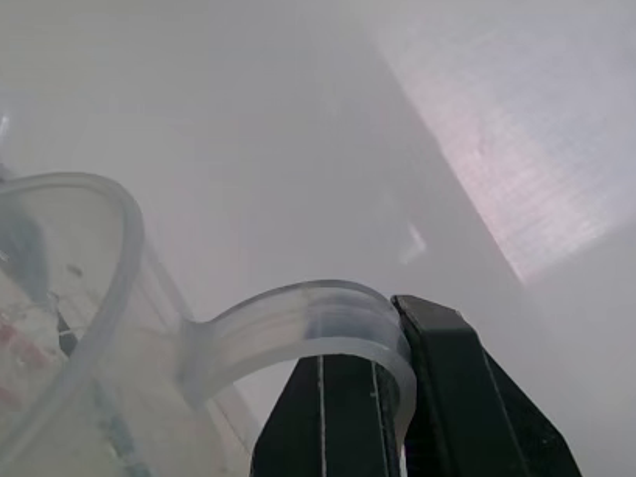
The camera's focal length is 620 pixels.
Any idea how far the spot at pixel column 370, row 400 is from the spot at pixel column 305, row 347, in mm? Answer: About 12 millimetres
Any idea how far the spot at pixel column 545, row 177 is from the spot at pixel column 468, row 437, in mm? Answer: About 604 millimetres
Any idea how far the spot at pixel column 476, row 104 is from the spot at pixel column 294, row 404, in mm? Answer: About 589 millimetres
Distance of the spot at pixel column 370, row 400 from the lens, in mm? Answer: About 70 millimetres
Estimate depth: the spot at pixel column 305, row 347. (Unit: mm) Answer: About 78 millimetres
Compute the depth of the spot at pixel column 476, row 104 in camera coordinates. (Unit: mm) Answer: About 617 millimetres
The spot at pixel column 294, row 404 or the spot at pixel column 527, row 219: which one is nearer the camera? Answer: The spot at pixel column 294, row 404
